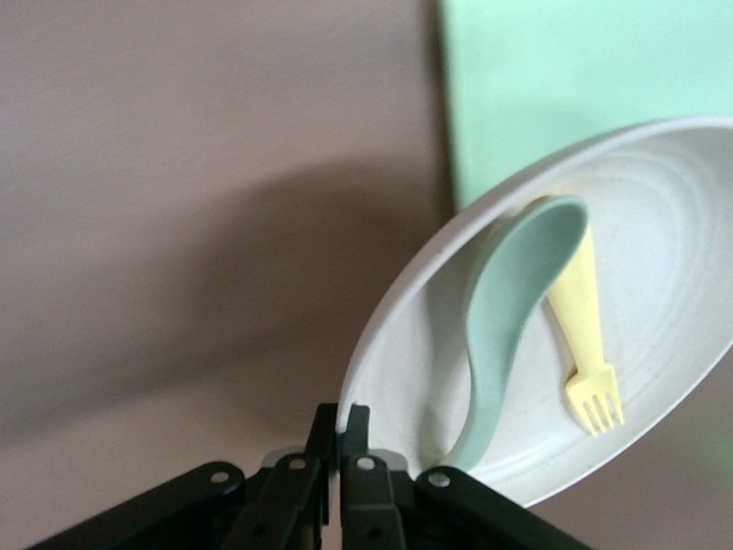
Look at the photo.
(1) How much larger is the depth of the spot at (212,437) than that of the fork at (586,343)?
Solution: 64 millimetres
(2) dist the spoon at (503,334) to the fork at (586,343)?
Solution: 56 millimetres
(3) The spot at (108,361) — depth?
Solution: 223 millimetres
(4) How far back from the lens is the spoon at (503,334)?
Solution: 162 millimetres
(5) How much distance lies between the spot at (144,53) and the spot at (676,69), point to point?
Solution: 298 millimetres
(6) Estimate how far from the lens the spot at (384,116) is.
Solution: 227 millimetres
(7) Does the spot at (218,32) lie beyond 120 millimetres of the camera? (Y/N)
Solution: Y
